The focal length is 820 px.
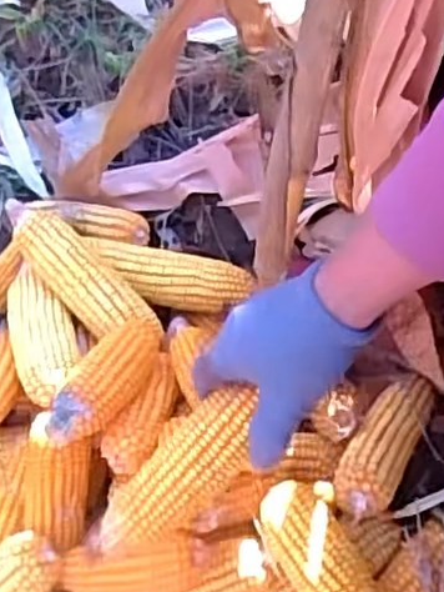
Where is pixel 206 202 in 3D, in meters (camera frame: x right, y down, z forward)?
(-0.016, -0.096, 0.844)

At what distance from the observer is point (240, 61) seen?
830 millimetres

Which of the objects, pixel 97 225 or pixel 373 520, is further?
pixel 97 225

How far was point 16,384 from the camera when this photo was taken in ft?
2.394

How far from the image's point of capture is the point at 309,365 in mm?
482

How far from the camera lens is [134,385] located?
67.0 centimetres

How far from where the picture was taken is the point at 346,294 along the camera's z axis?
447mm

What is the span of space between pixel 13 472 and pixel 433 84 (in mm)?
473

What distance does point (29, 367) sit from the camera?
700 millimetres

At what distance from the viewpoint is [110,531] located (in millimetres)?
540

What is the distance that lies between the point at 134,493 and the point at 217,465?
0.057 metres

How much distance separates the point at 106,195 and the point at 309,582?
0.435 m

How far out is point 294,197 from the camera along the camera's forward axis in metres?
0.602

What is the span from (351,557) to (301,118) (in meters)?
0.326

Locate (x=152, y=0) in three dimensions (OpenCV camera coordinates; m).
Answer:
(-0.080, -0.338, 0.914)

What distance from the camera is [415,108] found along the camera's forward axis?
43.7cm

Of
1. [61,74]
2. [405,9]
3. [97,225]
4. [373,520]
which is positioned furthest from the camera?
[61,74]

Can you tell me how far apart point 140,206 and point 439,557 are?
43.6 centimetres

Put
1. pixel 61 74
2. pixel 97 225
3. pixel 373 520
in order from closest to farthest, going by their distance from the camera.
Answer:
pixel 373 520 < pixel 97 225 < pixel 61 74

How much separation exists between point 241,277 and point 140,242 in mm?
118

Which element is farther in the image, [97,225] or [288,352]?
[97,225]

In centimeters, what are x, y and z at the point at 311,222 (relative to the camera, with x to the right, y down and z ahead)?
(9.0, -7.3, 81.7)
